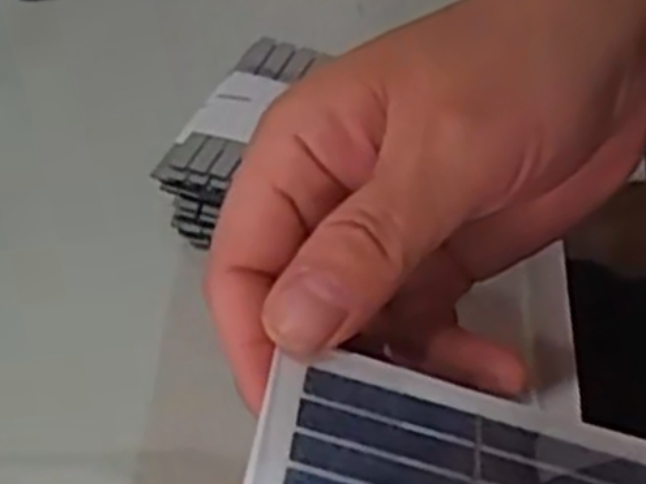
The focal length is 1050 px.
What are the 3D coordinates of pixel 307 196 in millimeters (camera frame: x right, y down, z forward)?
(-4, -10, 237)

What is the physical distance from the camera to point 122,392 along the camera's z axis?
337mm

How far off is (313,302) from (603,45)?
87 mm

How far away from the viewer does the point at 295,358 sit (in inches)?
8.72

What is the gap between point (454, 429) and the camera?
22.4 cm

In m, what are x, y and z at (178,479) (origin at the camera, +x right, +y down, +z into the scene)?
(-0.044, 0.073, 0.315)

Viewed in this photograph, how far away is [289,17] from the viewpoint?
1.484 ft

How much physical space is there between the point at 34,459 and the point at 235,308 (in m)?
0.13

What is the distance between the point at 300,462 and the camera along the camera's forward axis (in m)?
0.21

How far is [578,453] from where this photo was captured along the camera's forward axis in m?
0.23

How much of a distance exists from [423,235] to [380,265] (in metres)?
0.01

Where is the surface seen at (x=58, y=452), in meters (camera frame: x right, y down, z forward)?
(-0.084, 0.067, 0.324)

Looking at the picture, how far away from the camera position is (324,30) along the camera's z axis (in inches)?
17.83

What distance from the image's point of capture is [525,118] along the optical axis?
0.746ft

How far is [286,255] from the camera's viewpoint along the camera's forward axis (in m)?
0.23
